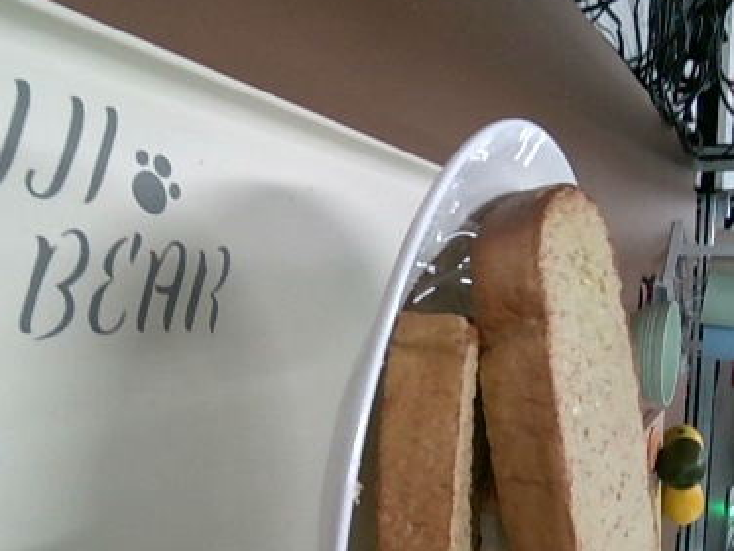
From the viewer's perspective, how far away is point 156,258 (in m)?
0.245

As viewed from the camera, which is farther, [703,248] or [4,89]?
[703,248]

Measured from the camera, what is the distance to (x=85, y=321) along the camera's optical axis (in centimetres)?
22.1

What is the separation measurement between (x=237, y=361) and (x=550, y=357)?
0.427ft

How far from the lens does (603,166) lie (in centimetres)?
76.2

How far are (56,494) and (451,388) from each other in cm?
12.1

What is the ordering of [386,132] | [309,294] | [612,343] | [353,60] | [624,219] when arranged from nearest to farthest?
1. [612,343]
2. [309,294]
3. [353,60]
4. [386,132]
5. [624,219]

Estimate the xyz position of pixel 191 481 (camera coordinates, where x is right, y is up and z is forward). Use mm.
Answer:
(-60, -71, 257)

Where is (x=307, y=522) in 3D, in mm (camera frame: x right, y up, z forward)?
(-25, -105, 317)

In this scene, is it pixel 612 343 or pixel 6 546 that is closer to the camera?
pixel 6 546

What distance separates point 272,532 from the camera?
296 mm

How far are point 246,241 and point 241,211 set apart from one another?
0.036 feet

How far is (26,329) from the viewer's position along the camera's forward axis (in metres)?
0.204

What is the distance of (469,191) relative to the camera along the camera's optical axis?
0.204m

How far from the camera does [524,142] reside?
0.723 ft

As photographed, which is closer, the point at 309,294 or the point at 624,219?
the point at 309,294

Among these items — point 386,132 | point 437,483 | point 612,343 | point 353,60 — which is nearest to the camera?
point 437,483

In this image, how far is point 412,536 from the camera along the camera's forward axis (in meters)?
0.160

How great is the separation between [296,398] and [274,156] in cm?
9.7

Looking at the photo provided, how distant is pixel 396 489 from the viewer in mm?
163

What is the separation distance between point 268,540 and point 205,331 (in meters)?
0.092

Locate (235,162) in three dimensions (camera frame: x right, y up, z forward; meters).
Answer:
(-0.047, 0.040, 0.277)

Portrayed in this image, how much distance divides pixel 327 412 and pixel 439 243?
0.157 m
